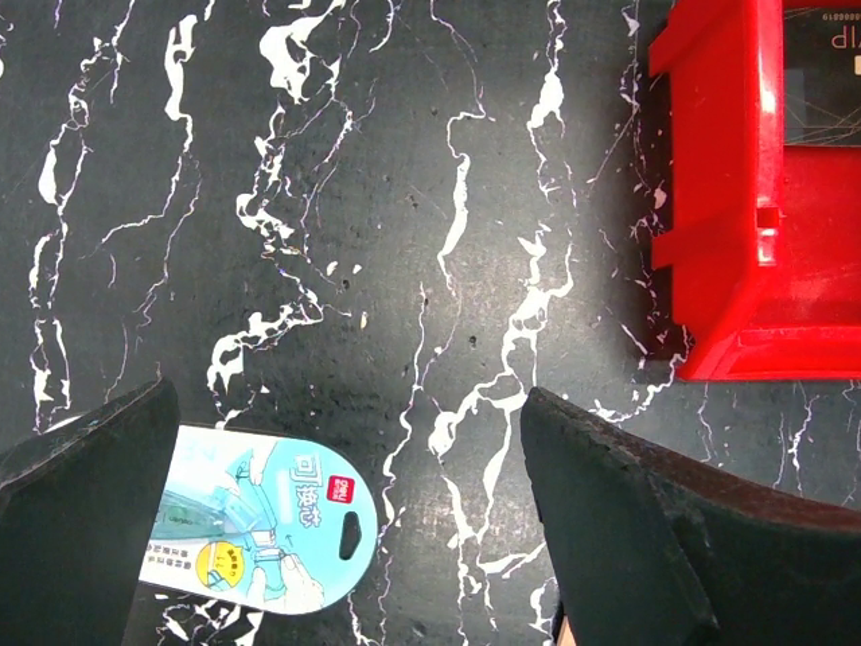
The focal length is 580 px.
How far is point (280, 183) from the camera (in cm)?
27.6
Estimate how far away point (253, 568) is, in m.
0.267
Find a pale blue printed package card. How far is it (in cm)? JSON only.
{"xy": [263, 534], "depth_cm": 26.8}
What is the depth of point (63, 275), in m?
0.280
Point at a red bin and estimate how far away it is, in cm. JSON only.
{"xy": [798, 242], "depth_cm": 25.9}
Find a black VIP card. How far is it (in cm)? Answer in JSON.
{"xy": [845, 43], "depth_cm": 25.4}
